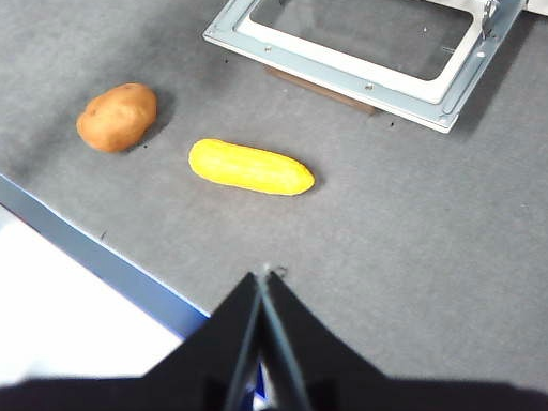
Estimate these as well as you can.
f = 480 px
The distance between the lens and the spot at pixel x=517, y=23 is 49.3 centimetres.
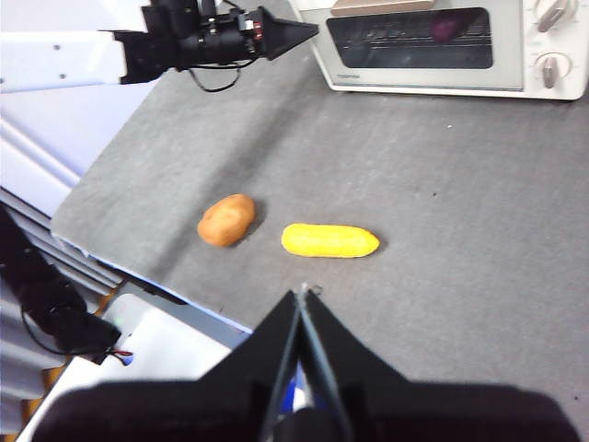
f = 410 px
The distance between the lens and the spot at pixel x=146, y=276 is 68.5 centimetres.
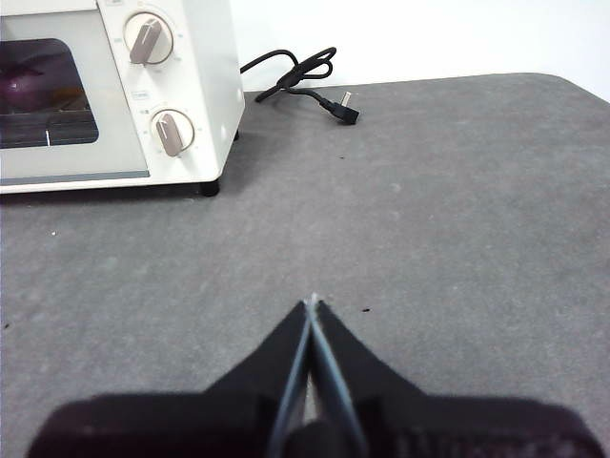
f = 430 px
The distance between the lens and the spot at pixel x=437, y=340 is 26.8 centimetres.
